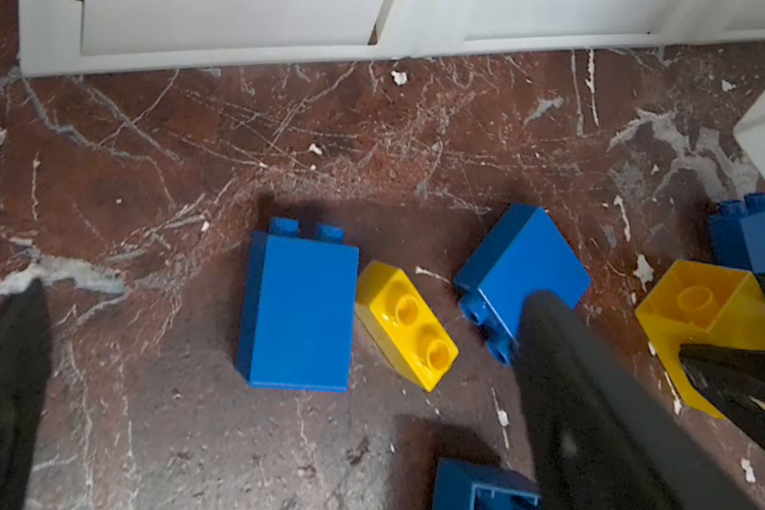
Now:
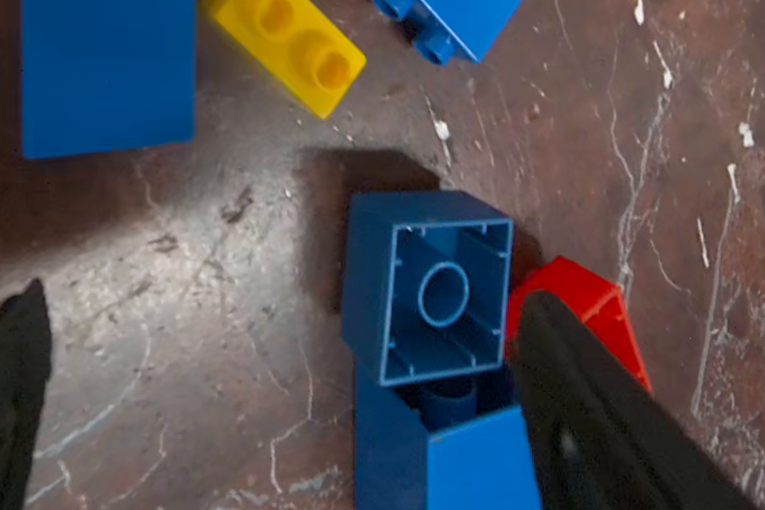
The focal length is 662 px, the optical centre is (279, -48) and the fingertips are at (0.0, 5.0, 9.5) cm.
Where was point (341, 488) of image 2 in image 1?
out of view
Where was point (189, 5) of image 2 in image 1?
[352, 293]
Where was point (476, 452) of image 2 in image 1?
out of view
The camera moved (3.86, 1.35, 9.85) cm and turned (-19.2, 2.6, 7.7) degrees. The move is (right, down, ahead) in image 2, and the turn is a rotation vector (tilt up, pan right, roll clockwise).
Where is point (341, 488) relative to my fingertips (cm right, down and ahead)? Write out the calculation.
Match in image 1: out of view, so can't triangulate
Depth: about 16.0 cm
Right of the camera: about 1.5 cm
Down from the camera: about 12.2 cm
From the fingertips = (right, down, depth) - fingertips = (1.5, 12.2, 16.0) - (0.0, 5.0, 9.5) = (1.5, 7.2, 6.5) cm
Is that point where the fingertips would close? no
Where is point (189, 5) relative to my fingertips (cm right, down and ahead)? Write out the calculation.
Match in image 1: (352, 293)
Lens distortion: small
Without the rotation = (352, 293) rotated by (19.2, -2.6, -7.7) degrees = (342, 36)
Disparity in x = 342 - 189 = 153 px
Pixels from centre = 342 - 279 = 63 px
Depth = (focal length * move right - pixels from centre * move ahead) / disparity = (662 * 3.86 - 63 * 9.85) / 153 = (2555.32 - 620.55) / 153 = 1934.77 / 153 = 12.6 cm
Right of the camera = (x - centre x) * depth / focal length = (189 - 279) * 12.6 / 662 = -1.7 cm
Down from the camera = (y - centre y) * depth / focal length = (5 - (-48)) * 12.6 / 662 = 1.0 cm
From the fingertips = (right, down, depth) - fingertips = (-1.7, 1.0, 12.6) - (0.0, 5.0, 9.5) = (-1.7, -4.0, 3.1) cm
Is that point where the fingertips would close? no
